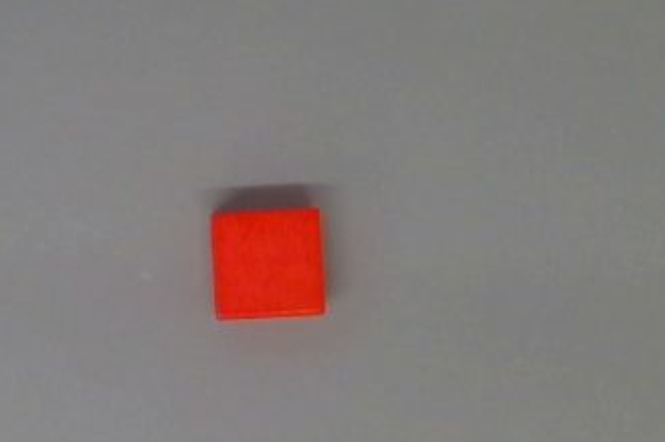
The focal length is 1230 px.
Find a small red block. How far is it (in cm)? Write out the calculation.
Position in the image: (269, 275)
Opposite edges: (212, 267), (321, 260)
Span in the image = √((321 - 212)² + (267 - 260)²) = 109 px
True span ≈ 4.4 cm
Distance = focal length · true span / span in the image = 1230 · 4.4 / 109 = 49.7 cm
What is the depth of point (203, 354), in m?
0.52
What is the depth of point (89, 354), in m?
0.52
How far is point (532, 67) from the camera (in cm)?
51.7
